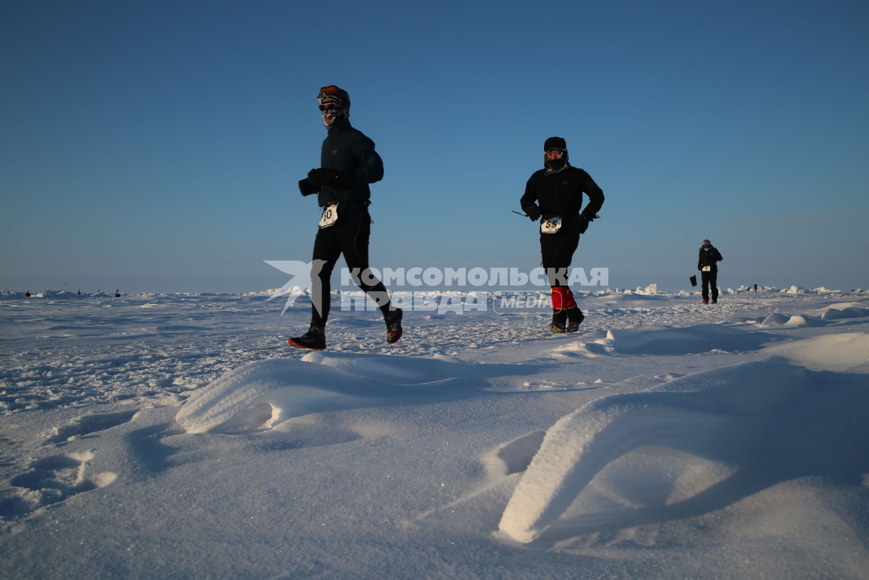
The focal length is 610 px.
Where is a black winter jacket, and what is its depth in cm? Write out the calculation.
Location: (350, 167)
Edges: (342, 212), (349, 121)
Size in pixels = √((349 − 342)² + (212 − 121)²) = 91 px
Real size ≈ 63.7 cm
Depth = focal length × real size ÷ size in pixels = 610 × 63.7 ÷ 91 = 427.0 cm
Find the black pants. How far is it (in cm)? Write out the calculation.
Location: (354, 257)
Edges: (324, 323), (352, 214)
Size in pixels = √((352 − 324)² + (323 − 214)²) = 113 px
Real size ≈ 79.8 cm
Depth = focal length × real size ÷ size in pixels = 610 × 79.8 ÷ 113 = 430.8 cm
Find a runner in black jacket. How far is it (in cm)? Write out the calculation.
Location: (344, 215)
Edges: (323, 346), (341, 90)
Size in pixels = √((341 − 323)² + (346 − 90)²) = 257 px
Real size ≈ 179.4 cm
Depth = focal length × real size ÷ size in pixels = 610 × 179.4 ÷ 257 = 425.8 cm
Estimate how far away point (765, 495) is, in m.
1.527
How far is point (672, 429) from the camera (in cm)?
157.9
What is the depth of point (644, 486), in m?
1.553
